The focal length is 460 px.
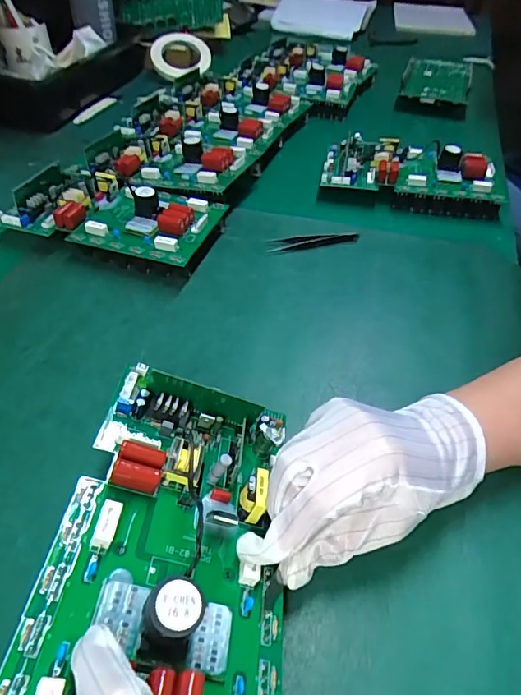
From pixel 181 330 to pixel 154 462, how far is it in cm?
19.1

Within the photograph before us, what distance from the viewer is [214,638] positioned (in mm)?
224

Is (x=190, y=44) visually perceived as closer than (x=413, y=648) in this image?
No

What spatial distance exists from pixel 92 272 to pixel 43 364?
12.9cm

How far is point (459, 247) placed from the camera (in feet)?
1.785

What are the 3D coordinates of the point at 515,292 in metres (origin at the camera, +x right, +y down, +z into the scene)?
(0.265, -0.057, 0.481)

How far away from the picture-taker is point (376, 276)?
0.503 m

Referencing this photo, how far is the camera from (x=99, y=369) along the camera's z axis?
15.71 inches

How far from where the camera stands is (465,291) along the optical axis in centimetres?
49.1

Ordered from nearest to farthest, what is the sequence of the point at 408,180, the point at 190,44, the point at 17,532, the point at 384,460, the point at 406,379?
the point at 384,460, the point at 17,532, the point at 406,379, the point at 408,180, the point at 190,44

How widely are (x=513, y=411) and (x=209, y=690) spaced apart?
246 millimetres

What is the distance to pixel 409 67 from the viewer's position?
2.969ft

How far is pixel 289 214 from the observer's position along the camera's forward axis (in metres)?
0.576

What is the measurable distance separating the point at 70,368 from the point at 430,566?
313 millimetres

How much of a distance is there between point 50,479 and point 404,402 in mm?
284

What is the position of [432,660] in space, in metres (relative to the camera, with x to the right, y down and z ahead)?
(0.096, 0.175, 0.259)

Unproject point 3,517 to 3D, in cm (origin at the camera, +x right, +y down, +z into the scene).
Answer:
(-17.0, 11.2, 30.7)

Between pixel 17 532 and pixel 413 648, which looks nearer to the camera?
pixel 413 648

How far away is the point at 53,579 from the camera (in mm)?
221

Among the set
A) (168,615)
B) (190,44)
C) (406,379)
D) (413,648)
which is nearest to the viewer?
(168,615)

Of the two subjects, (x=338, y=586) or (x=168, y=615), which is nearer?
(x=168, y=615)

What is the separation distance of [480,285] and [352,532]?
1.138ft

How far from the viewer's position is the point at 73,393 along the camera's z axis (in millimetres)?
377
